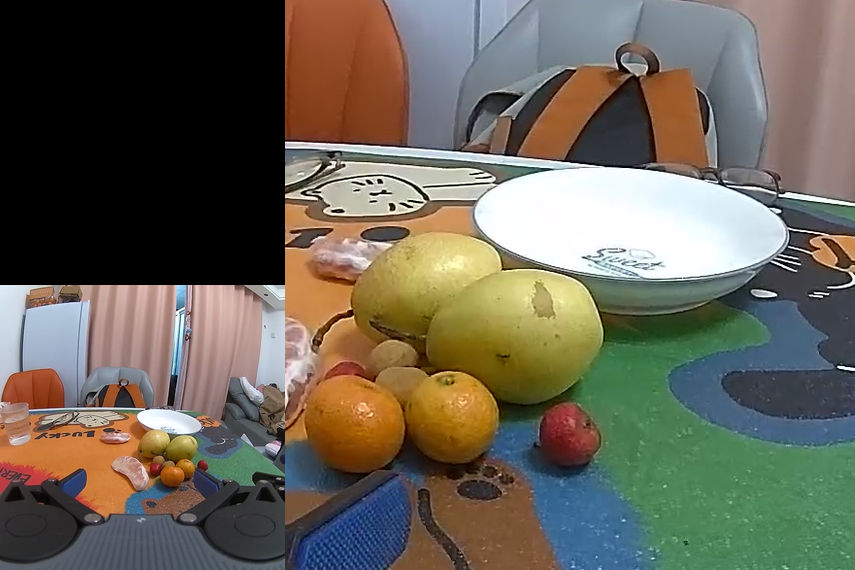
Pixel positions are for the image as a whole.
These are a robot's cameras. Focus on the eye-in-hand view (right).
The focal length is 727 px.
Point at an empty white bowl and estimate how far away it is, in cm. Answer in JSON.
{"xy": [630, 237], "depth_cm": 51.3}
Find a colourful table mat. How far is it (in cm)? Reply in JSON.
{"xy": [814, 402], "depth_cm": 35.7}
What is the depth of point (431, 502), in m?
0.27
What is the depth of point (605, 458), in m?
0.31
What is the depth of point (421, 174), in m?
0.64
